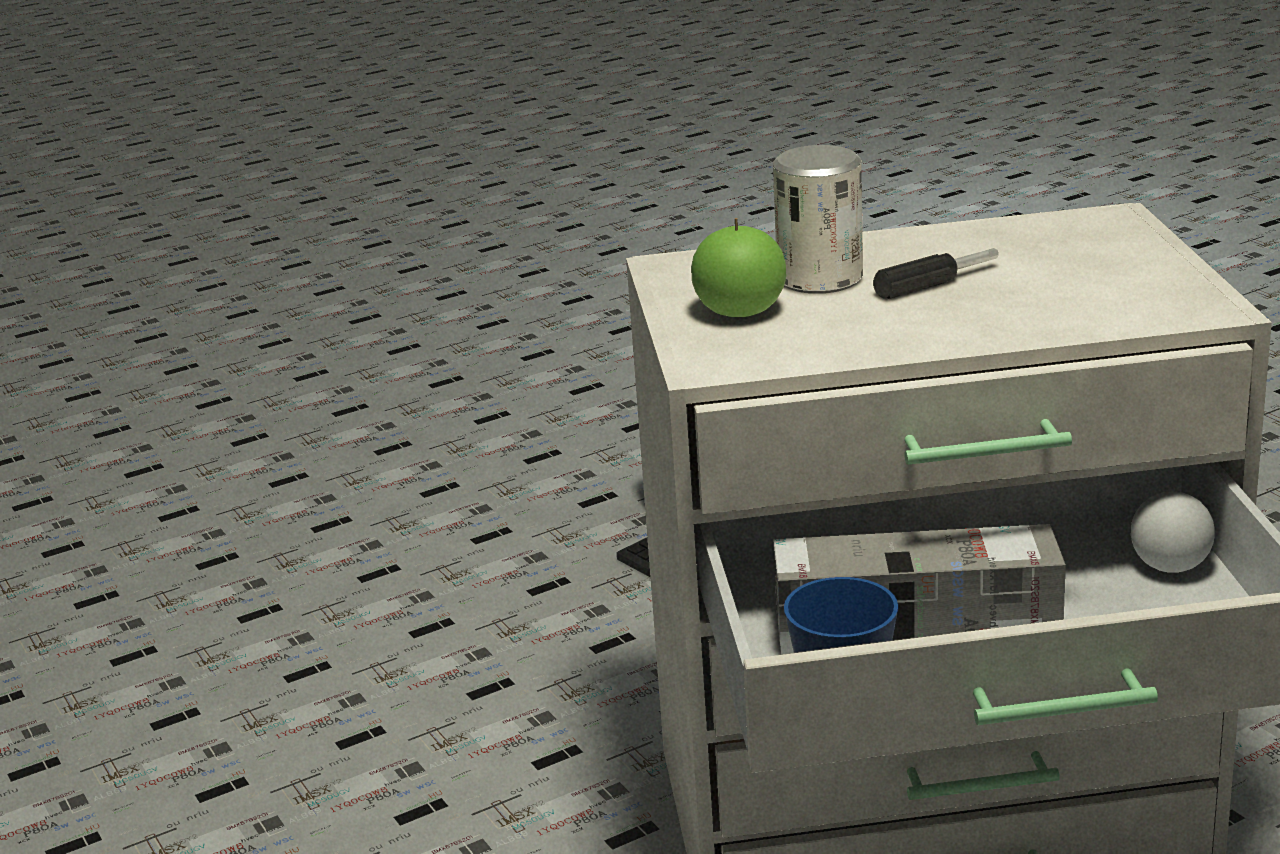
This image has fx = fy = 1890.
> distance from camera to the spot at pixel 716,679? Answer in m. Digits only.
1.56
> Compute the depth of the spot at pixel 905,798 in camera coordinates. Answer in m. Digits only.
1.63
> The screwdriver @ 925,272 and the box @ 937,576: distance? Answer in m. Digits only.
0.28
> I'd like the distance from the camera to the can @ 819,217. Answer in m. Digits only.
1.57
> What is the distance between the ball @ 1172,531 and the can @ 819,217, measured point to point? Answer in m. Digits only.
0.38
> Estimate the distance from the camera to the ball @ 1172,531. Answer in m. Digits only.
1.52
